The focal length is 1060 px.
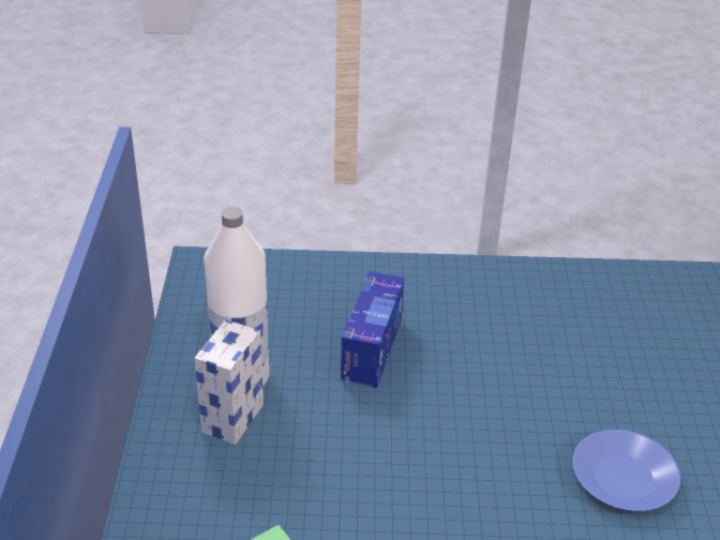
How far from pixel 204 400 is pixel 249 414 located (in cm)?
8.2

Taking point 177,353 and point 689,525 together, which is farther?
point 177,353

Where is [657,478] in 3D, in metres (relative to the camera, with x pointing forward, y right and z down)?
(1.511, 0.420, 0.295)

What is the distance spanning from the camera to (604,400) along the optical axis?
163.8 cm

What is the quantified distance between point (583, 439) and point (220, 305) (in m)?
0.561

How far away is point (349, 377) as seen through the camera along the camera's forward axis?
164.2 centimetres

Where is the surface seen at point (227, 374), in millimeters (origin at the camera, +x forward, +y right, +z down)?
(1455, -183, 145)

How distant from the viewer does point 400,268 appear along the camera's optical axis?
1878 millimetres

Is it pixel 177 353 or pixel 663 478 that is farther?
pixel 177 353

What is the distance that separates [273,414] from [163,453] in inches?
6.95

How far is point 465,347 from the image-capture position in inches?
67.76

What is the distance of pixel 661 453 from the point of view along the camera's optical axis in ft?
5.025

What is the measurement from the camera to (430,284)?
1.845 m

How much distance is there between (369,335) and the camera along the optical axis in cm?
159.6

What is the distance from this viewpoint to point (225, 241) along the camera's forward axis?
147.2 cm

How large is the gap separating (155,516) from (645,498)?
2.221 ft

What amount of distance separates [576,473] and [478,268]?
1.620 ft

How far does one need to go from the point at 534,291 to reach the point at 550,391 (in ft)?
0.791

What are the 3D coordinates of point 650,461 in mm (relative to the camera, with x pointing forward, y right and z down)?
(1533, 417, 275)

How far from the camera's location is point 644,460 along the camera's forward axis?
153.7 centimetres
